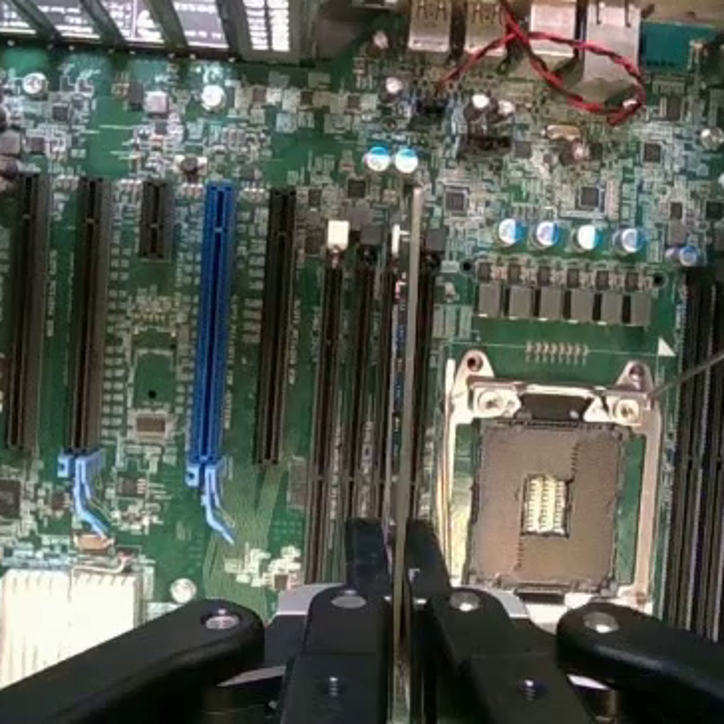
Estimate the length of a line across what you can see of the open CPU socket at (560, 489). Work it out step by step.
Real size ~ 7.6 cm
Endpoints: (436, 480), (654, 496)
Apparent size = sqrt((654 - 436)**2 + (496 - 480)**2) = 219 px
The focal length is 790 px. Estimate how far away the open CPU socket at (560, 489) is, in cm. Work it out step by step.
Depth = focal length * real size / apparent size = 790 * 7.6 / 219 = 27.4 cm
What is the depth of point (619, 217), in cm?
26.7
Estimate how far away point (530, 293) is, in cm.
26.0
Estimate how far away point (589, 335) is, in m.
0.267
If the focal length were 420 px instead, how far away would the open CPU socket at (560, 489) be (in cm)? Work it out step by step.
Depth = focal length * real size / apparent size = 420 * 7.6 / 219 = 14.6 cm
